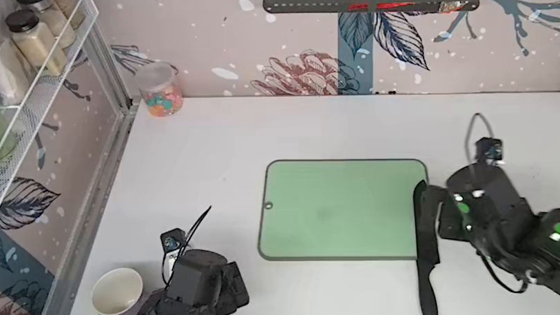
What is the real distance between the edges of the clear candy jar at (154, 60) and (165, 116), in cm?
13.5
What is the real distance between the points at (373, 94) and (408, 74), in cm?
10.2
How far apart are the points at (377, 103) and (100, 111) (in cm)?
67.4
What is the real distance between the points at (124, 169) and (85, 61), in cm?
25.8
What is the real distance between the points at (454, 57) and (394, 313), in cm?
62.9
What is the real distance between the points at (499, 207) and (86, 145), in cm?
99.8
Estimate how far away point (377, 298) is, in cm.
88.9
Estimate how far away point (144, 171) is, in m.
1.099
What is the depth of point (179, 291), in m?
0.617
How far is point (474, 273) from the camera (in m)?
0.929
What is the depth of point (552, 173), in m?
1.076
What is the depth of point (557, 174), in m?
1.076
